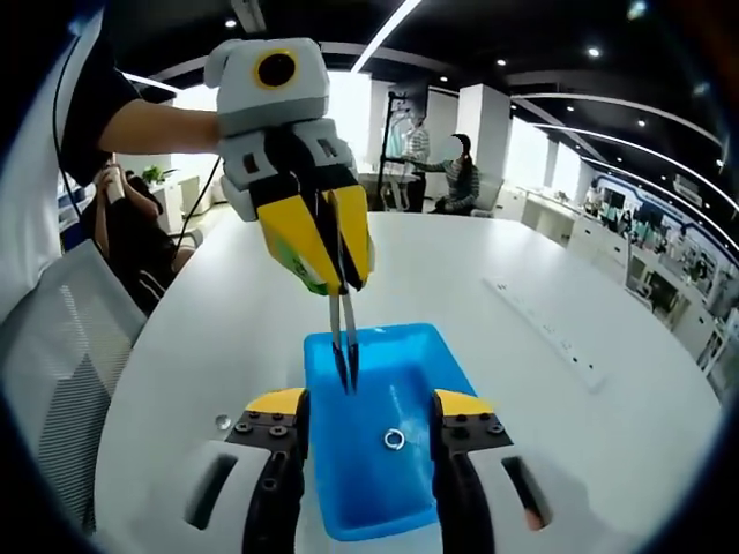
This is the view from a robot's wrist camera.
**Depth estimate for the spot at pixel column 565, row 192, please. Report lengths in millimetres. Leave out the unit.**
3767

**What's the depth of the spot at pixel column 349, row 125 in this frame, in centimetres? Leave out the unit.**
340.2

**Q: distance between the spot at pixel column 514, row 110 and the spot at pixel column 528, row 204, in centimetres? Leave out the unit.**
273.9

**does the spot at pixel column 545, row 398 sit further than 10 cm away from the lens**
yes

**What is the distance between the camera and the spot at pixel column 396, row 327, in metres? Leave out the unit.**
0.224

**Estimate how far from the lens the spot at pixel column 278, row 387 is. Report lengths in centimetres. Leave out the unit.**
20.9

